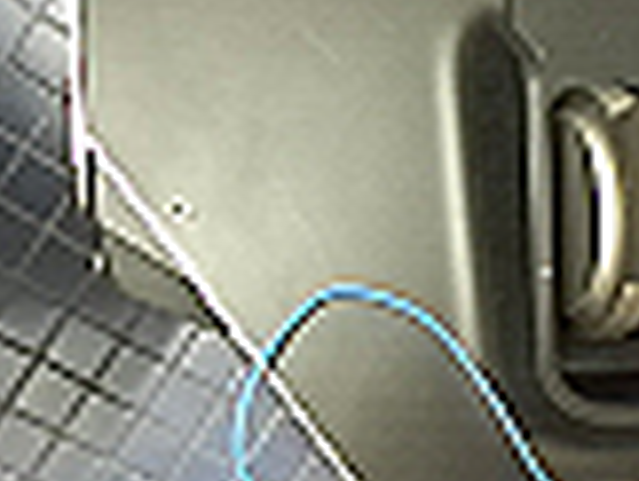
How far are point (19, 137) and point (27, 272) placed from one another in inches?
4.88

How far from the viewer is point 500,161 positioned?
1.193 feet

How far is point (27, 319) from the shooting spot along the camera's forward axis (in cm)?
70.8

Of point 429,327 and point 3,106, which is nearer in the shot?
point 429,327

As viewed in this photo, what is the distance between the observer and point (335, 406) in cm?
36.9

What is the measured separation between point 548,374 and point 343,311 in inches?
4.39

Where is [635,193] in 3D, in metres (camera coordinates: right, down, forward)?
(0.133, -0.021, 0.288)

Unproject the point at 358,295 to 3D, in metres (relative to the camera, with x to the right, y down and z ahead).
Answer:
(0.021, 0.029, 0.373)

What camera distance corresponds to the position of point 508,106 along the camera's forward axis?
36.2 cm

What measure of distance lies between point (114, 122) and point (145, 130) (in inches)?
0.62

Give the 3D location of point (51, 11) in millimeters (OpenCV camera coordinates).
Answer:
(-241, -207, 709)

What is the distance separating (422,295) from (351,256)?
0.044m

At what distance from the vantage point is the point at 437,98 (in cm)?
38.9

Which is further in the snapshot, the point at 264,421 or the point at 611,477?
the point at 264,421

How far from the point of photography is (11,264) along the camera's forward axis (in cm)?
70.8

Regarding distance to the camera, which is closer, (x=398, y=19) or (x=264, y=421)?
(x=398, y=19)

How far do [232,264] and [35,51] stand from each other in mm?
436

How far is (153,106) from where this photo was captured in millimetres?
384

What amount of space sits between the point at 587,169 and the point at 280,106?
16.3 centimetres

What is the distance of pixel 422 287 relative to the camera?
0.378 metres

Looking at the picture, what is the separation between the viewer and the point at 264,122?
0.385m
